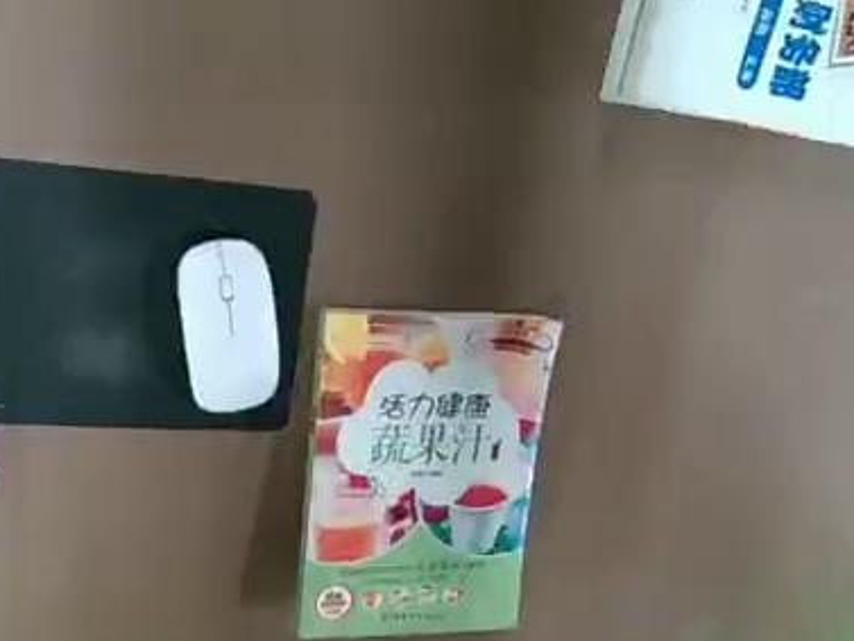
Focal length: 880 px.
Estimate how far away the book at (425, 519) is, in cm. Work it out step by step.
True size ~ 24.0 cm
Edge pixels: (418, 631), (440, 313)
Apparent size = sqrt((440 - 418)**2 + (631 - 313)**2) = 319 px
Depth = focal length * true size / apparent size = 880 * 24.0 / 319 = 66.2 cm
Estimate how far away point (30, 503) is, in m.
0.582
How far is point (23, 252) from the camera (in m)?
0.518
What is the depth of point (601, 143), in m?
0.588
